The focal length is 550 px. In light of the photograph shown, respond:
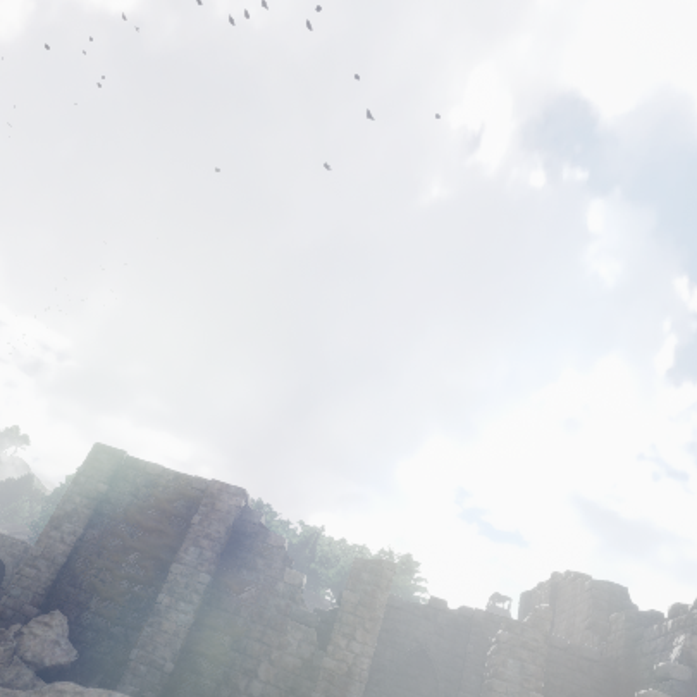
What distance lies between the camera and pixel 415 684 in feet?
63.1

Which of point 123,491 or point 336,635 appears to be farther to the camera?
point 123,491

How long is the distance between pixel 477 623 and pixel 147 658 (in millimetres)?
12133

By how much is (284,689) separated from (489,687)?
5.77m

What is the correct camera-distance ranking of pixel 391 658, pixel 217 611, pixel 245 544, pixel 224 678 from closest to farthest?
pixel 224 678, pixel 217 611, pixel 245 544, pixel 391 658

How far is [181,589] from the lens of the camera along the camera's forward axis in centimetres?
1576

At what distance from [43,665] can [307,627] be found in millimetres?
7210

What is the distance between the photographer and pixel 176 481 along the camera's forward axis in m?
18.3

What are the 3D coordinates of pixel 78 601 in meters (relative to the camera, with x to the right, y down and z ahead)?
(-8.51, 8.09, 15.71)

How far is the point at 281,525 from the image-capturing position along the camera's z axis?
7110cm

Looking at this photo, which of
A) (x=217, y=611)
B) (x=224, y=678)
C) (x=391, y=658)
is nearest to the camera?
(x=224, y=678)

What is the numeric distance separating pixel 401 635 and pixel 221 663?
7.96 meters

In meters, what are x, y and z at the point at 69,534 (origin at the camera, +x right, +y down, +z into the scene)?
(-9.23, 6.29, 16.75)

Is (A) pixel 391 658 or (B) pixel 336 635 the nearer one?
(B) pixel 336 635

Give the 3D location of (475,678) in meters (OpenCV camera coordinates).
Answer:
(4.54, 12.12, 18.91)

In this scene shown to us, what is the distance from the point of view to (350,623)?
15.4m

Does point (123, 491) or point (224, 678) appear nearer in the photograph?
point (224, 678)

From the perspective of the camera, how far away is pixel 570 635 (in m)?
26.0

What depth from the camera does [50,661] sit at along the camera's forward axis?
1238 centimetres

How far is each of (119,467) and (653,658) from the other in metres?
19.4

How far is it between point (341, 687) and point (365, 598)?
256 cm

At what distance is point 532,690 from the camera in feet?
47.8

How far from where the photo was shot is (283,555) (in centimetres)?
1688
